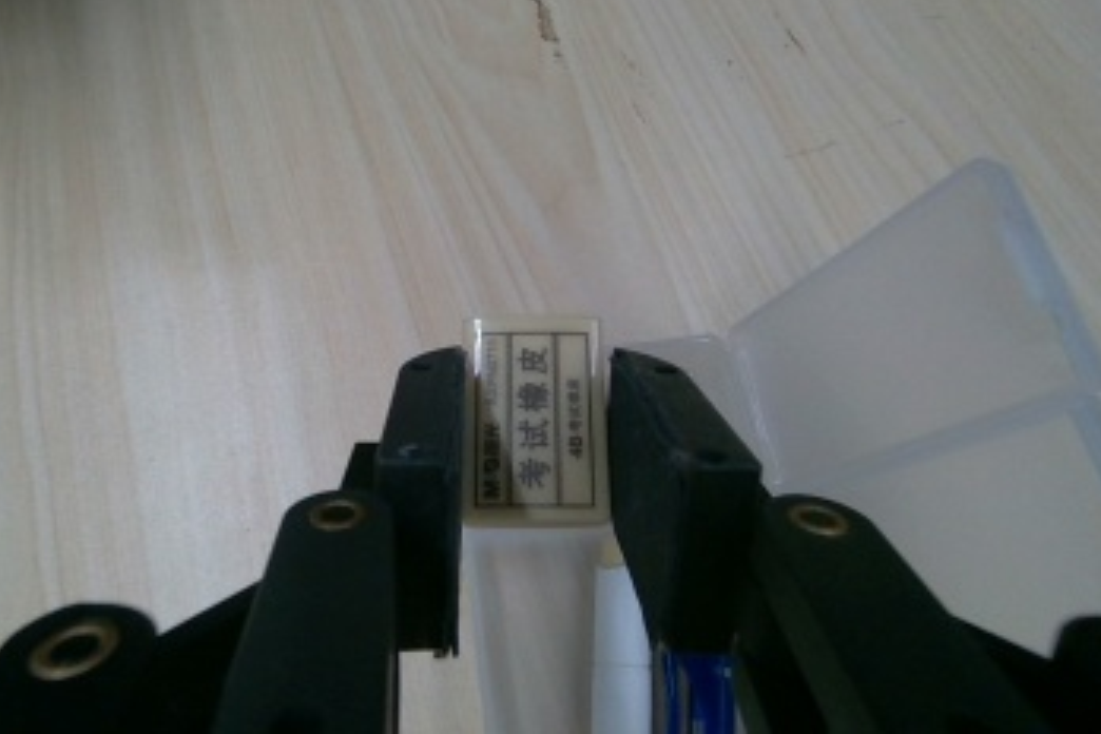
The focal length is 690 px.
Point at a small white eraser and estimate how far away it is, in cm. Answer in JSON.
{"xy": [536, 441], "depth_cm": 9.7}
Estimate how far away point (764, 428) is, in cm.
17.1
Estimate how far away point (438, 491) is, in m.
0.071
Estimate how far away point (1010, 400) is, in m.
0.108
